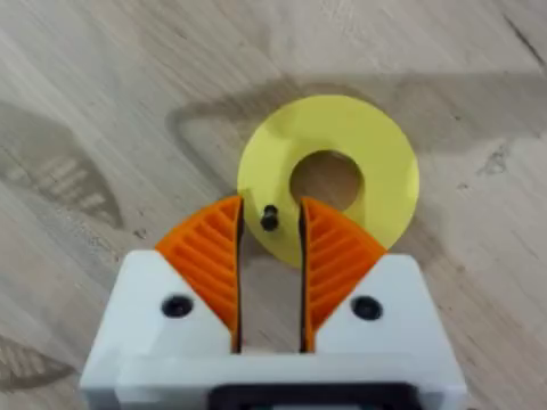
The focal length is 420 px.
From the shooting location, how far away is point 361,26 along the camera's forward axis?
21.0cm

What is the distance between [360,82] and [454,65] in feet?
0.153

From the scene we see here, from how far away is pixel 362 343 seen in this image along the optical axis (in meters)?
0.121

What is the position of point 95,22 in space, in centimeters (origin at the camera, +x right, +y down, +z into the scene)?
(-9.4, -9.6, 21.5)

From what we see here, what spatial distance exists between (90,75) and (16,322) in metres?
0.157

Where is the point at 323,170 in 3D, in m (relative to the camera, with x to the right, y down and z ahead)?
(0.026, -0.019, 0.223)

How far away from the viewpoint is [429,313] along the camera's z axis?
133mm

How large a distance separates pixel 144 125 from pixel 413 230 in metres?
0.157

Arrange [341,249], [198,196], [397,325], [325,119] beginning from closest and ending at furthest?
[397,325] → [341,249] → [325,119] → [198,196]

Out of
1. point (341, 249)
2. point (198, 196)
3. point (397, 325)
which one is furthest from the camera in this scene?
point (198, 196)

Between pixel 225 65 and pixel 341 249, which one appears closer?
pixel 341 249

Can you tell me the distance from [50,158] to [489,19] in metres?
0.242

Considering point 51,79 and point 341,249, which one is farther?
point 51,79

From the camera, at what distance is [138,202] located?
0.233 metres

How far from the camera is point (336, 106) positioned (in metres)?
0.203

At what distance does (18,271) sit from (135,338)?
165 millimetres

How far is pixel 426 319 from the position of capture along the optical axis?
13.1cm

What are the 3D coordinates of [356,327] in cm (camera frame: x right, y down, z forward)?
(2.5, 3.7, 12.7)

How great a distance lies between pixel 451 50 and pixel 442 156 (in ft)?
0.174

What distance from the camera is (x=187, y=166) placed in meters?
0.228

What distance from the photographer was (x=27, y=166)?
23.2 cm

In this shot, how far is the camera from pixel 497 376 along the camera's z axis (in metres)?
0.243

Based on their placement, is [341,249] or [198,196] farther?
[198,196]
